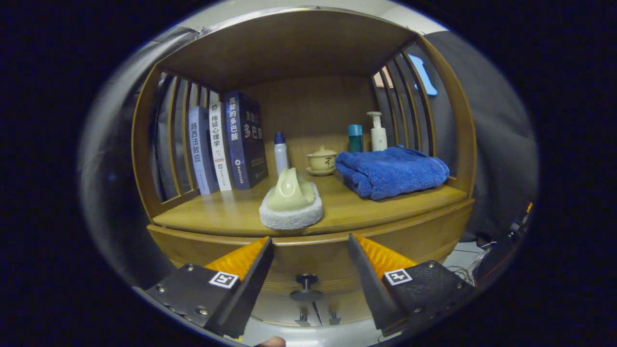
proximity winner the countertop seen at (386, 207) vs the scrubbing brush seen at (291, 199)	the scrubbing brush
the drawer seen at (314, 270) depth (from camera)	15 centimetres
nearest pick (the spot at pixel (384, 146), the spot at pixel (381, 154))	the spot at pixel (381, 154)
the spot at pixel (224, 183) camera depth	35 centimetres
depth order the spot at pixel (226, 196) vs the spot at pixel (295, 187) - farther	the spot at pixel (226, 196)
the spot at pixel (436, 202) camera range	17 centimetres
